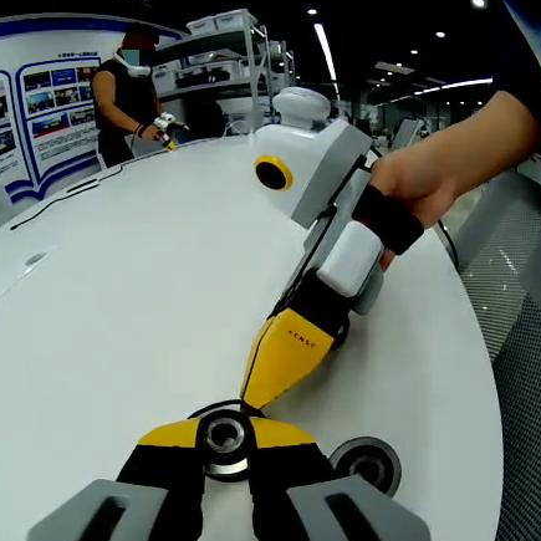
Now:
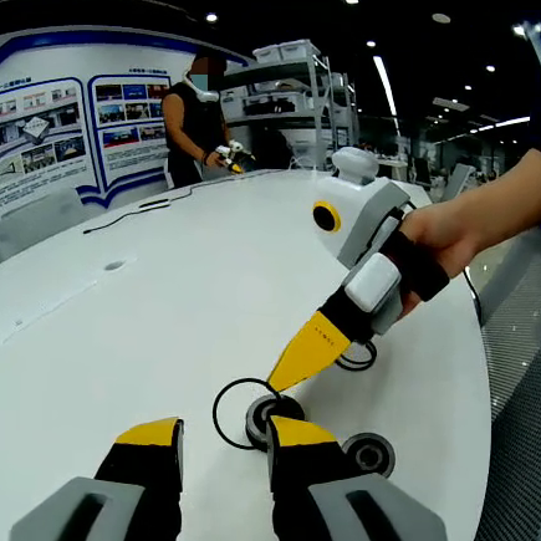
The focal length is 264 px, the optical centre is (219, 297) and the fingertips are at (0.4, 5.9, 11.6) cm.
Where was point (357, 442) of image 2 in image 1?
[350, 451]
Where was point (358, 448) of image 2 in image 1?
[353, 459]
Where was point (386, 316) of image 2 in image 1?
[368, 294]
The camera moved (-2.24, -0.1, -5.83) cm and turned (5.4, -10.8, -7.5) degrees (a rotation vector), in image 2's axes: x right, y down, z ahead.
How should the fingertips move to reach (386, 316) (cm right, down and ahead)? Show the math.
Same point in image 1: (368, 294)
Lens distortion: too large to triangulate
Depth ≈ 13.9 cm
Right of the camera ≈ 10.3 cm
Down from the camera ≈ 1.2 cm
From the fingertips = (right, down, depth) - fingertips = (10.3, 1.2, 13.9) - (0.4, 5.9, 11.6) = (9.9, -4.7, 2.3) cm
Between the fingers? no
